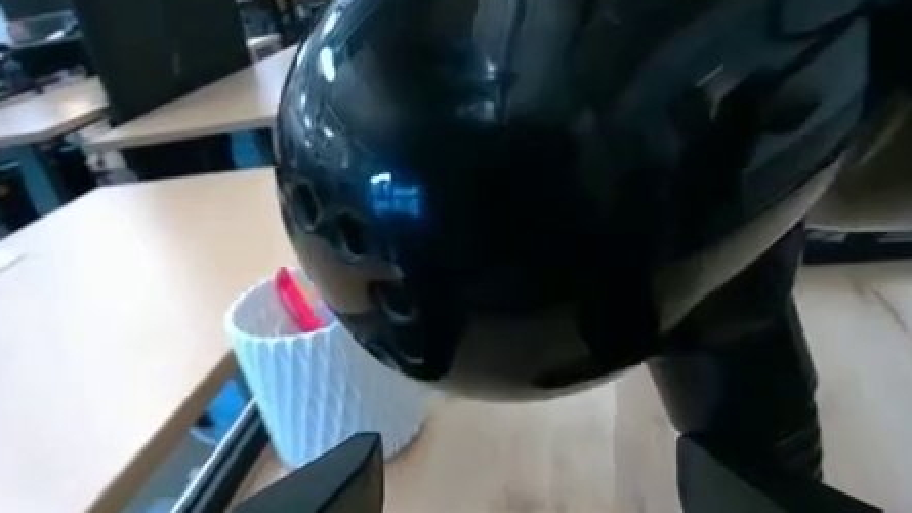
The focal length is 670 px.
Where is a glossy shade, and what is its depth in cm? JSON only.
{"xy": [566, 134], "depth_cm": 7.0}
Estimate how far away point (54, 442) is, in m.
0.62
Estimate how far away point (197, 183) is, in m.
1.34
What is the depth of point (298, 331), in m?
0.50
